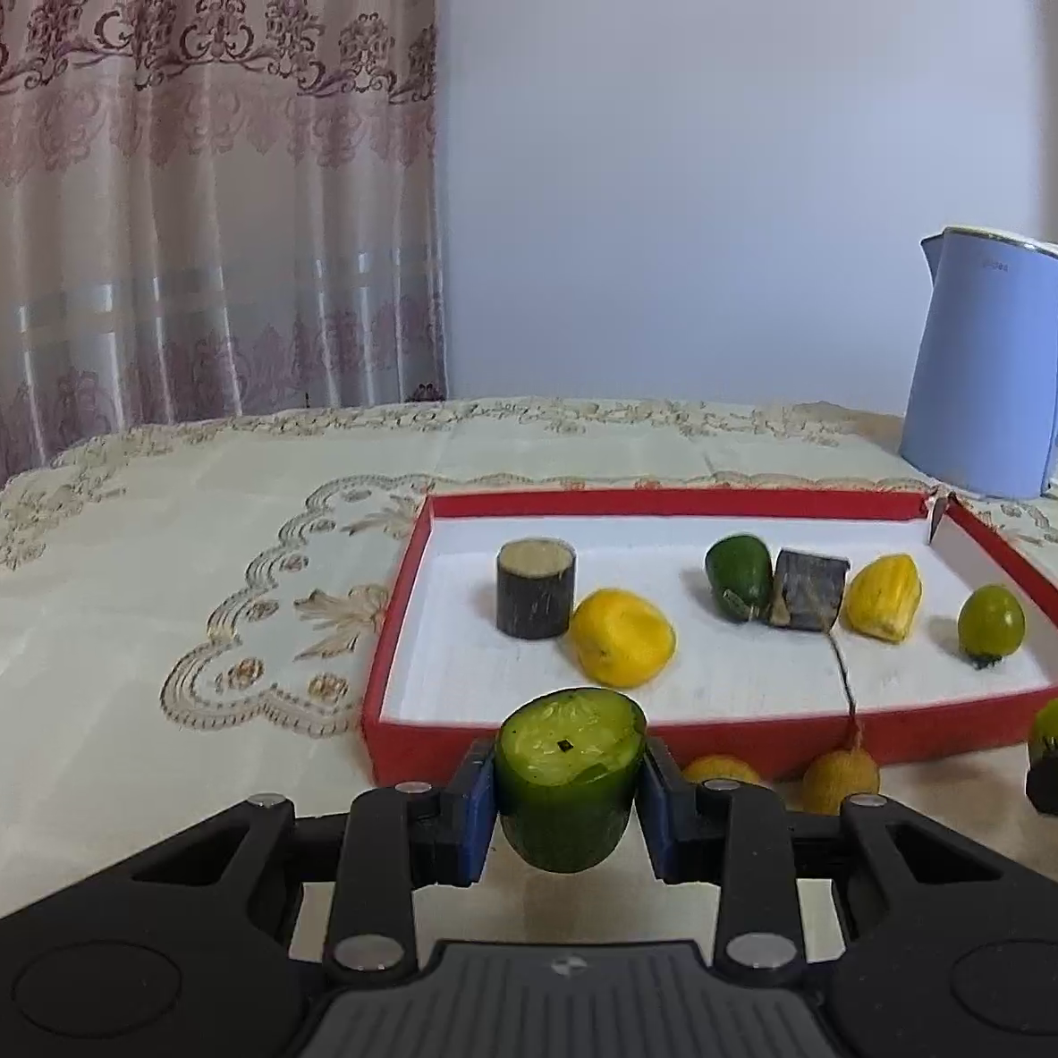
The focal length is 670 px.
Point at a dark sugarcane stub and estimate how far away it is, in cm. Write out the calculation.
Pixel: (536, 588)
Edges: (535, 537), (535, 640)
Size in pixels = 640 − 537 = 103 px
Actual size ≈ 4.6 cm
Depth = focal length × actual size ÷ size in pixels = 670 × 4.6 ÷ 103 = 29.9 cm
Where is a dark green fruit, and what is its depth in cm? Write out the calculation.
Pixel: (737, 573)
Edges: (708, 581), (773, 575)
Size in pixels = √((773 − 708)² + (581 − 575)²) = 65 px
Actual size ≈ 3.1 cm
Depth = focal length × actual size ÷ size in pixels = 670 × 3.1 ÷ 65 = 32.0 cm
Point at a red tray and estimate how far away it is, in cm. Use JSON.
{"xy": [750, 739], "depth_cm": 20.5}
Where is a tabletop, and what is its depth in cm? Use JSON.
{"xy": [126, 573], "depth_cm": 35.3}
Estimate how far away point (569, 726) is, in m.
0.14
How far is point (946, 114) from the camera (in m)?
0.82
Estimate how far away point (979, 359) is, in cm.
46.8
